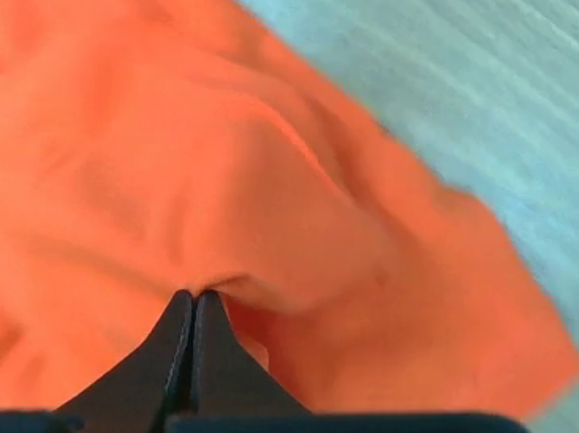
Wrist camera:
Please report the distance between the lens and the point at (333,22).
9.3 in
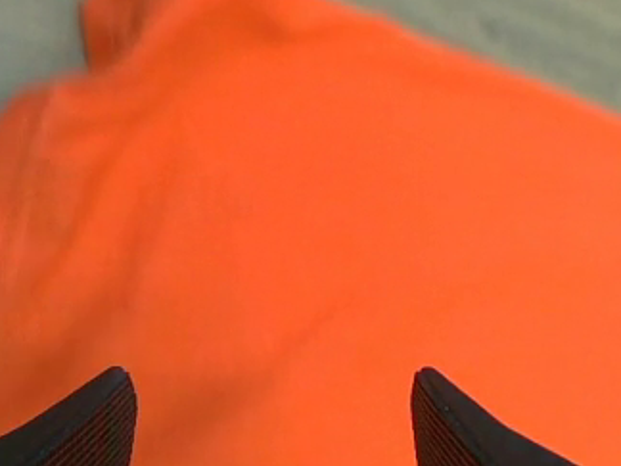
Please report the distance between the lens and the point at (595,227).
14.0 in
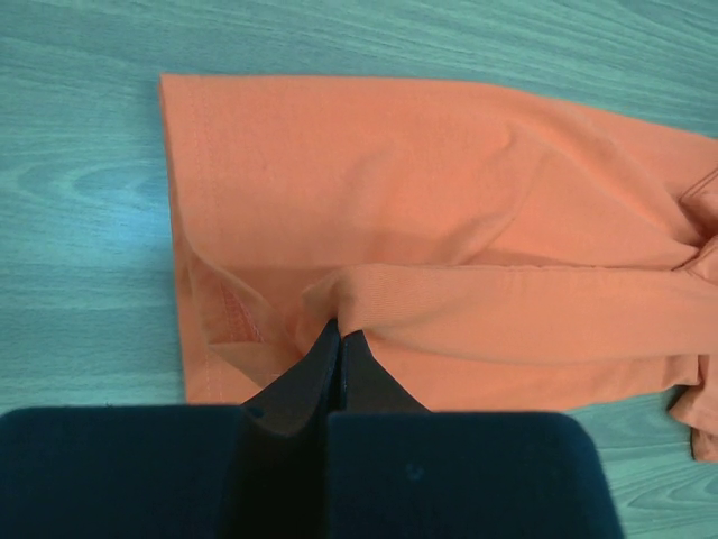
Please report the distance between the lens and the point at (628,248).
11.9 in
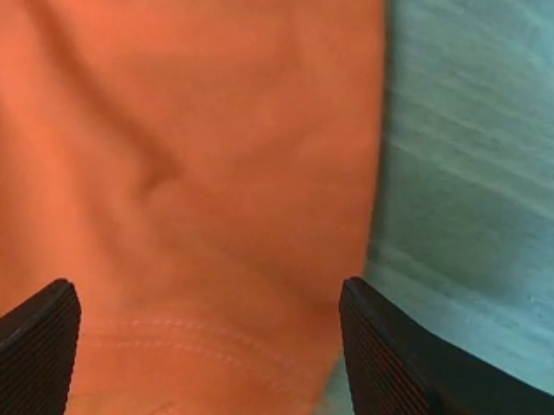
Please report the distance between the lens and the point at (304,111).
6.6 in
